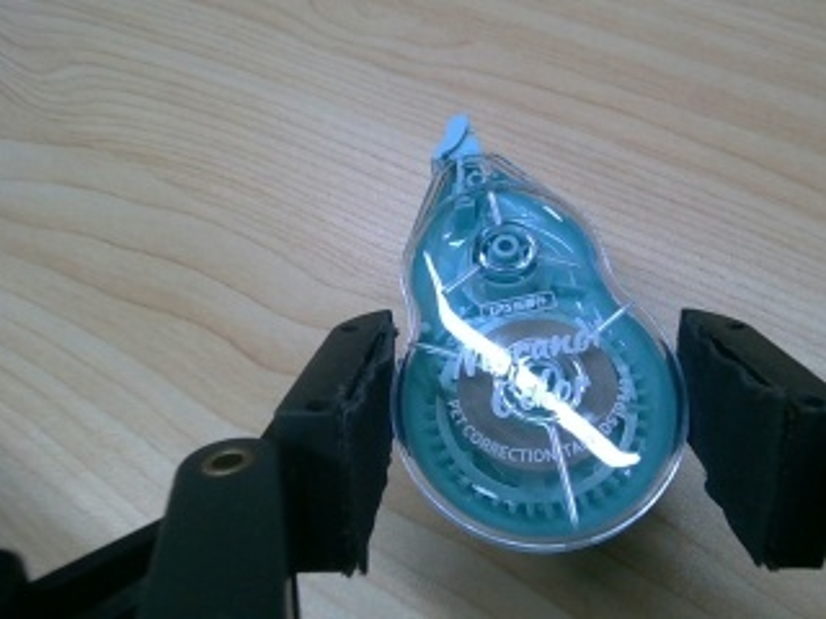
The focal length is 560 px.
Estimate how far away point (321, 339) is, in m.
0.147
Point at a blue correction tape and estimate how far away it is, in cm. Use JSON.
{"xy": [538, 411], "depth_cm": 7.9}
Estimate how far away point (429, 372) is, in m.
0.085
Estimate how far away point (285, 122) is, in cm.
18.5
